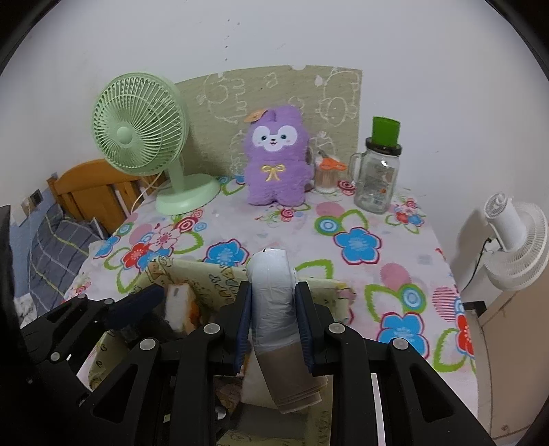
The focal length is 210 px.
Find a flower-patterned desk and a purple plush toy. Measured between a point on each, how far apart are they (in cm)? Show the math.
Flower-patterned desk: pixel (360, 219), depth ≈ 38.2 cm
Purple plush toy: pixel (275, 161), depth ≈ 38.9 cm
Gap across the image ≈ 19.9 cm
Depth gap = 38.9 - 38.2 = 0.7 cm
Distance = sqrt(gap across the image^2 + depth gap^2) = sqrt(19.9^2 + 0.7^2) = 19.9 cm
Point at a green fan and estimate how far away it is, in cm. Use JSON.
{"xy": [144, 137], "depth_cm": 28.6}
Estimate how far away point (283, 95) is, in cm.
40.1
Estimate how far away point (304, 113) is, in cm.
42.2
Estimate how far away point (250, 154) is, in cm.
41.1
